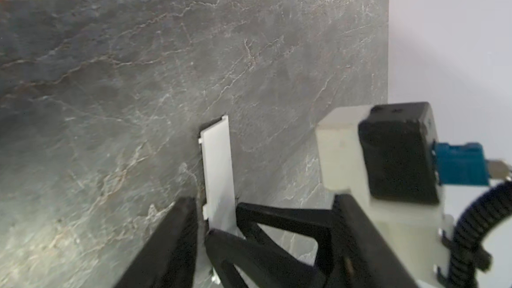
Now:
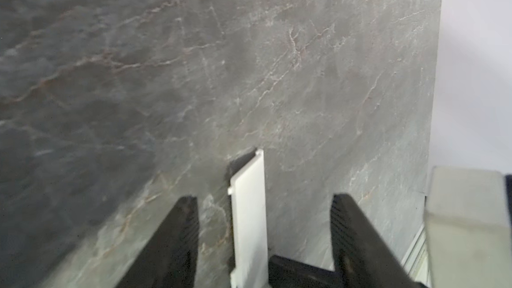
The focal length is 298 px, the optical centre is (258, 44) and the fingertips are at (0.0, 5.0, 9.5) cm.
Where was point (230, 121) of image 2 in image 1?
[198, 107]
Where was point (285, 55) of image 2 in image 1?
[241, 59]
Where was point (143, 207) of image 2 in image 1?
[135, 165]
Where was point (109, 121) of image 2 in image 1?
[111, 101]
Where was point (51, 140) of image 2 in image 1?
[75, 111]
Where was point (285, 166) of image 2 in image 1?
[246, 148]
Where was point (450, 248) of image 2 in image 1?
[328, 143]
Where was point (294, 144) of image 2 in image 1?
[252, 130]
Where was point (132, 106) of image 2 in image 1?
[127, 92]
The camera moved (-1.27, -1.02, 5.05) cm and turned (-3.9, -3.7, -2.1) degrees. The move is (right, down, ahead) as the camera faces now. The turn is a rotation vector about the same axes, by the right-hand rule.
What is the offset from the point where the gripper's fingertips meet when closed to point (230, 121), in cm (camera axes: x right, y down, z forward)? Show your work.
Match in image 1: (198, 107)
Lens distortion: small
Corrected for the turn = (198, 107) rotated by (3.9, 3.7, 2.1) degrees = (217, 84)
Shift in y = 84 - 121 = -37 px
Pixels from centre = 84 - 44 = 40 px
Depth = (focal length * move down - pixels from centre * move ahead) / shift = (298 * (-1.02) - 40 * 5.05) / (-37) = (-303.96 - 202) / (-37) = -505.96 / (-37) = 13.7 cm
Right of the camera: about -1.3 cm
Down from the camera: about 3.3 cm
Offset = (right, down, depth) - fingertips = (-1.3, 3.3, 13.7) - (0.0, 5.0, 9.5) = (-1.3, -1.7, 4.2) cm
Would the fingertips close on that exact spot? no
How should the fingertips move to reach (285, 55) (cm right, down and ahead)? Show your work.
Match in image 1: (241, 59)
Lens distortion: small
Corrected for the turn = (241, 59) rotated by (3.9, 3.7, 2.1) degrees = (260, 38)
Shift in x = 260 - 285 = -25 px
Pixels from centre = 260 - 258 = 2 px
Depth = (focal length * move right - pixels from centre * move ahead) / shift = (298 * (-1.27) - 2 * 5.05) / (-25) = (-378.46 - 10.1) / (-25) = -388.56 / (-25) = 15.5 cm
Right of the camera = (x - centre x) * depth / focal length = (285 - 258) * 15.5 / 298 = 1.4 cm
Down from the camera = (y - centre y) * depth / focal length = (55 - 44) * 15.5 / 298 = 0.6 cm
Offset = (right, down, depth) - fingertips = (1.4, 0.6, 15.5) - (0.0, 5.0, 9.5) = (1.4, -4.4, 6.0) cm
Would the fingertips close on that exact spot? no
